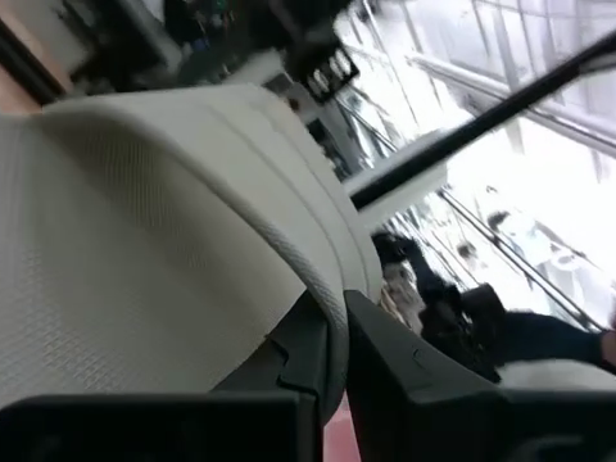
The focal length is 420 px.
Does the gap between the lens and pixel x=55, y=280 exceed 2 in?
Yes

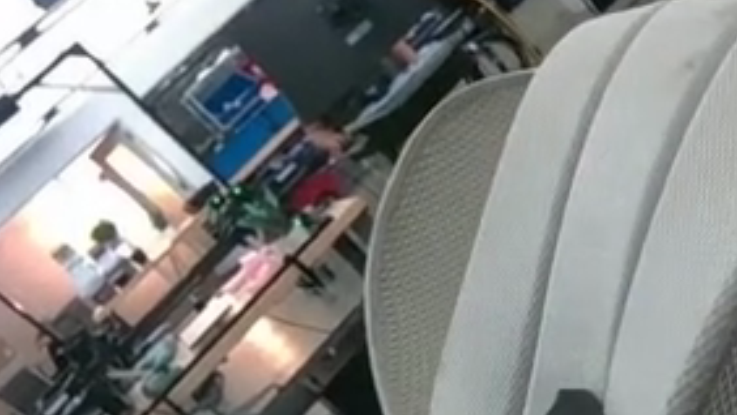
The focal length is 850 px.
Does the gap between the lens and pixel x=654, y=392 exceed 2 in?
Yes

